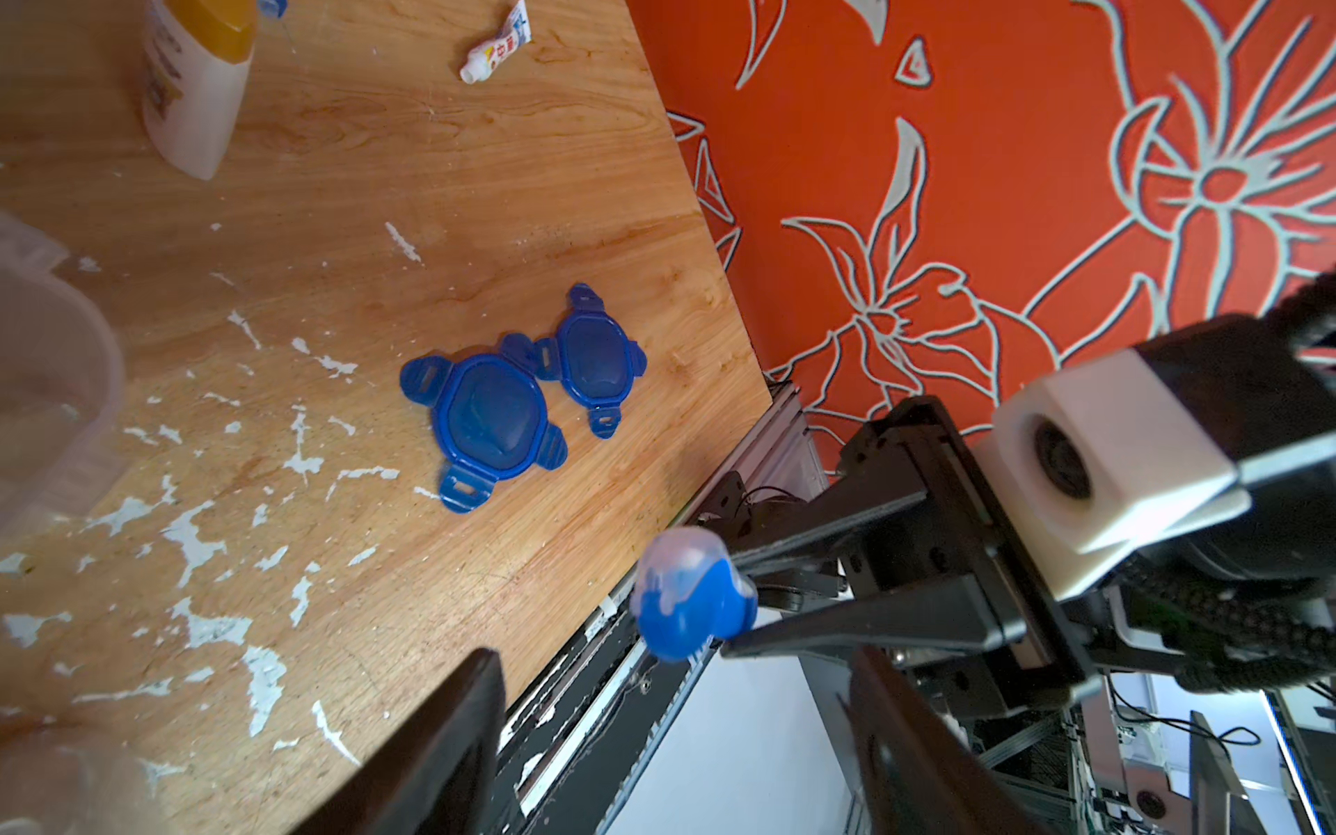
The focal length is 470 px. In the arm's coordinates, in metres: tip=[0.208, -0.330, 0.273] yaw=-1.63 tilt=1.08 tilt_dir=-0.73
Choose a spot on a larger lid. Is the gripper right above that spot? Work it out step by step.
Larger lid: at (492, 419)
Going straight down, the gripper lands at: (322, 599)
Offset right in the image ~ 0.081 m
Offset up in the image ~ 0.110 m
Image right, in the arm's axes = (cos(yaw), sin(yaw)) = (cos(-1.63), sin(-1.63)) = (-0.059, -0.998)
Image up, in the arm's axes = (-sin(yaw), cos(yaw)) = (0.998, -0.059)
Move = offset right * image right + offset up * image up = 0.081 * (-0.059, -0.998) + 0.110 * (0.998, -0.059) = (0.105, -0.087) m
New position = tip + move = (0.208, -0.330) + (0.105, -0.087) = (0.313, -0.417) m
Distance to move = sqrt(0.105**2 + (-0.087)**2) = 0.136 m
Lined up (within 0.02 m)? 0.136 >= 0.02, so no
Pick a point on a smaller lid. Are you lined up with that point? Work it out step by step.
Smaller lid: at (597, 357)
Going straight down, the gripper lands at: (322, 599)
Offset right in the image ~ 0.173 m
Offset up in the image ~ 0.183 m
Image right, in the arm's axes = (cos(yaw), sin(yaw)) = (cos(-1.63), sin(-1.63)) = (-0.059, -0.998)
Image up, in the arm's axes = (-sin(yaw), cos(yaw)) = (0.998, -0.059)
Move = offset right * image right + offset up * image up = 0.173 * (-0.059, -0.998) + 0.183 * (0.998, -0.059) = (0.172, -0.183) m
New position = tip + move = (0.208, -0.330) + (0.172, -0.183) = (0.380, -0.513) m
Distance to move = sqrt(0.172**2 + (-0.183)**2) = 0.251 m
Lined up (within 0.02 m)? 0.251 >= 0.02, so no
